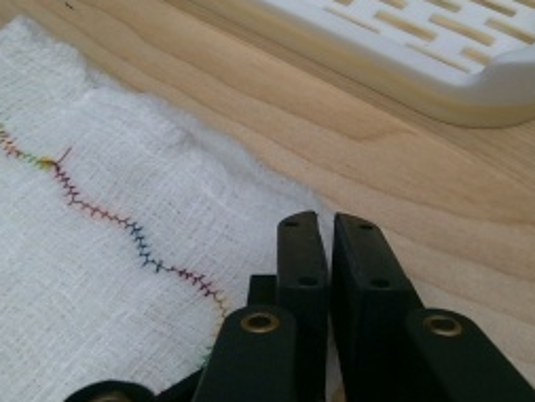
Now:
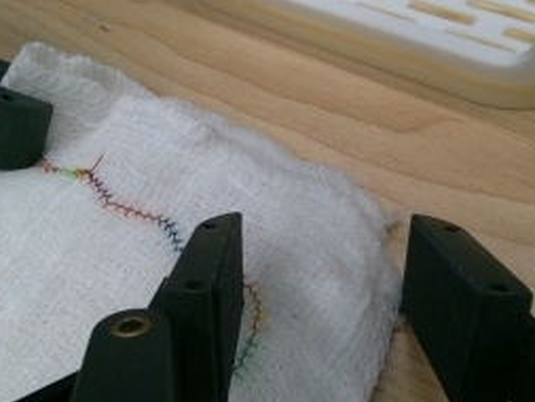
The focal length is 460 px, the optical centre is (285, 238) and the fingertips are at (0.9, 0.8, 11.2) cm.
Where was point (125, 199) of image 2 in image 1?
[92, 199]
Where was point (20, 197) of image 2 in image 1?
out of view
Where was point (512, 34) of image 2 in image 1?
[468, 54]
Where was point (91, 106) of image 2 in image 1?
[62, 92]
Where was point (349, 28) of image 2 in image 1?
[315, 32]
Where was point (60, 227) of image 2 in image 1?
[21, 221]
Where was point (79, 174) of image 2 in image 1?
[45, 164]
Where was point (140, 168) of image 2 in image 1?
[110, 166]
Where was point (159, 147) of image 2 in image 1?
[131, 146]
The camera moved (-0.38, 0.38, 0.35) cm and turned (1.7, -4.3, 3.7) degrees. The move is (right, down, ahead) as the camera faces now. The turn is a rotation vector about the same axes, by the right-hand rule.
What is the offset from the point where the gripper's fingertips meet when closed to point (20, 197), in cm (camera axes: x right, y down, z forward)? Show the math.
In image 1: out of view, so can't triangulate
Depth by eye ≈ 13.1 cm
Right of the camera = (x - centre x) × depth / focal length = (20 - 285) × 13.1 / 460 = -7.5 cm
Down from the camera = (y - centre y) × depth / focal length = (197 - 238) × 13.1 / 460 = -1.2 cm
Offset = (right, down, depth) - fingertips = (-7.5, -1.2, 13.1) - (0.9, 0.8, 11.2) = (-8.4, -2.0, 1.9) cm
Is that point where the fingertips would close? no
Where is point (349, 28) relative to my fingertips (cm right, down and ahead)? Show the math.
In image 1: (315, 32)
Lens distortion: small
With the camera's turn undone = (315, 32) rotated by (-1.7, 4.3, -3.7) degrees = (336, 44)
Shift in y = 44 - 28 = 16 px
Pixels from centre = 44 - 238 = -194 px
Depth = (focal length × move down - pixels from centre × move ahead) / shift = (460 × 0.38 - (-194) × 0.35) / 16 = (174.8 - (-67.9)) / 16 = 242.7 / 16 = 15.2 cm
Right of the camera = (x - centre x) × depth / focal length = (349 - 285) × 15.2 / 460 = 2.1 cm
Down from the camera = (y - centre y) × depth / focal length = (28 - 238) × 15.2 / 460 = -6.9 cm
Offset = (right, down, depth) - fingertips = (2.1, -6.9, 15.2) - (0.9, 0.8, 11.2) = (1.2, -7.7, 4.0) cm
Is that point where the fingertips would close? no
